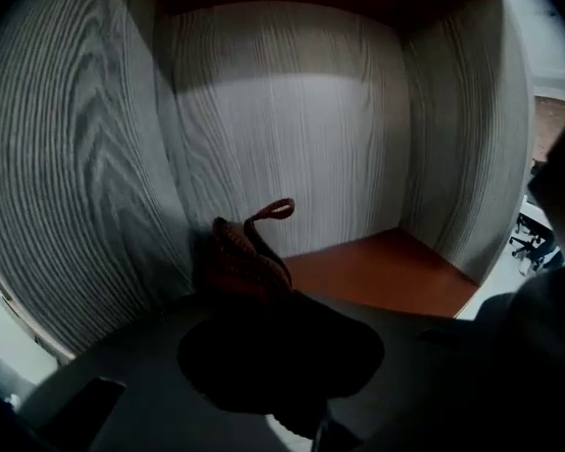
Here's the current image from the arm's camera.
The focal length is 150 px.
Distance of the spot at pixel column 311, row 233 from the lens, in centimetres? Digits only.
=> 18.1
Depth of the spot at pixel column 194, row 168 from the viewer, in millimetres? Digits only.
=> 120
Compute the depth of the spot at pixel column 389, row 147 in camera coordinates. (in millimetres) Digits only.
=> 145
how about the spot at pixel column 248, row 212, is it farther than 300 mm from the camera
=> no
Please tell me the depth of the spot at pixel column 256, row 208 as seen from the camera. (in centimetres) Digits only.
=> 15.4
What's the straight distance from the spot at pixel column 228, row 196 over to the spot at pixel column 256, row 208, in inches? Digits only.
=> 1.2
